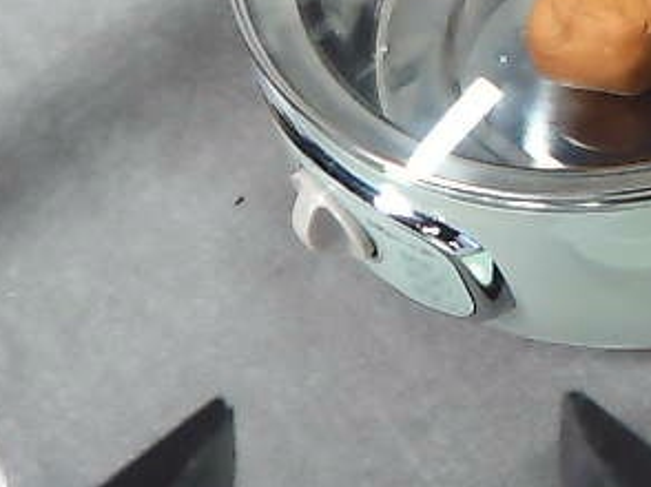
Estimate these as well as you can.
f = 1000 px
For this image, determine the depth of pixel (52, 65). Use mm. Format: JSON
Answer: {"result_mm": 534}
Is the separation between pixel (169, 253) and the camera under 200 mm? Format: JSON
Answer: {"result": false}
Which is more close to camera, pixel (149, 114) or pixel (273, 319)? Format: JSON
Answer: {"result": "pixel (273, 319)"}
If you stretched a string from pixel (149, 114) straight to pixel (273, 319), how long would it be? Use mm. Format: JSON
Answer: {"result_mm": 135}
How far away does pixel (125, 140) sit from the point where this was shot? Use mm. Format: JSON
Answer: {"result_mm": 497}
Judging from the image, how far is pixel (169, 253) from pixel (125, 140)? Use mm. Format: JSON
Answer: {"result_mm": 71}
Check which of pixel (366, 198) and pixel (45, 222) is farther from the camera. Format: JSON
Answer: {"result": "pixel (45, 222)"}
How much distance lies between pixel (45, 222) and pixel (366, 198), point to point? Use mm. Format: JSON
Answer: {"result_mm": 236}
